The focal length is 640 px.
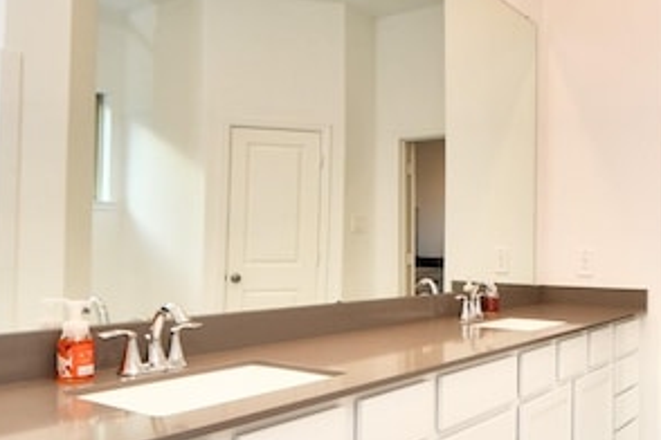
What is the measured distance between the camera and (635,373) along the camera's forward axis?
275 cm

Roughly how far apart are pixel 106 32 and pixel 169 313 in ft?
2.23

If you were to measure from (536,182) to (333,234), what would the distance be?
1.48 m

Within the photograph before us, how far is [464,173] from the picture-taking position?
2.73 m

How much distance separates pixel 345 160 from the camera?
2.22m

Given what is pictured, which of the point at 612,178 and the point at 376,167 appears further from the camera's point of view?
the point at 612,178

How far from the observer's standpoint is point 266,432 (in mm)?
1216

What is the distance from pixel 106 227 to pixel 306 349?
24.3 inches

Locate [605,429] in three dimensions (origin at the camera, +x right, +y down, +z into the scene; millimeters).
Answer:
(1120, 861, 2418)

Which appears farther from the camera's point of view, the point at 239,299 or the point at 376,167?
the point at 376,167

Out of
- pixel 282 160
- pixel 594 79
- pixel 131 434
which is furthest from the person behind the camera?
pixel 594 79

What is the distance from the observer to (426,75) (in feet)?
8.31

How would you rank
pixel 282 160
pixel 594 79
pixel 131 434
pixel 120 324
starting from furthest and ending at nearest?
pixel 594 79 → pixel 282 160 → pixel 120 324 → pixel 131 434

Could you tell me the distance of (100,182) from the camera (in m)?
1.65

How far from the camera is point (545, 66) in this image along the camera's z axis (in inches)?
127

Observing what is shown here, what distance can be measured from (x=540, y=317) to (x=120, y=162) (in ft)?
5.70

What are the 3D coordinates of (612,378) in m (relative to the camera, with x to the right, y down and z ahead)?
(1.19, 0.67, 2.51)

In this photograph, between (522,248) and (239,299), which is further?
(522,248)

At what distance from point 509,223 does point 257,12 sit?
1.59 metres

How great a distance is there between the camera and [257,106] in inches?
79.1

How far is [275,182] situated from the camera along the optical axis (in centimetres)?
204

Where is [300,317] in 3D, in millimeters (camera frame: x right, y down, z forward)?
(-77, 307, 2063)

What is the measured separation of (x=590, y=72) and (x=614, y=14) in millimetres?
300
